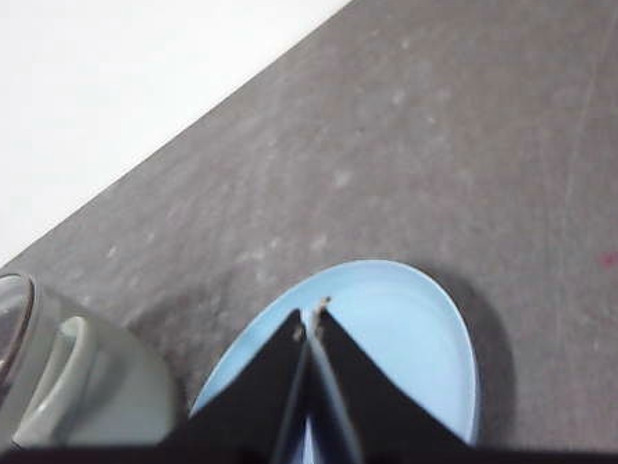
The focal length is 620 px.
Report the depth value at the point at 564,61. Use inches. 15.9 in.
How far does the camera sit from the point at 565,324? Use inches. 11.5 in.
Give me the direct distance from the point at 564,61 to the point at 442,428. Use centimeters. 37.8 cm.
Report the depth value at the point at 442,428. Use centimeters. 8.4 cm.
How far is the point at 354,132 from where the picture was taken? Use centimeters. 53.4 cm.
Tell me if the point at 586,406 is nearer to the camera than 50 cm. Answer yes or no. Yes.
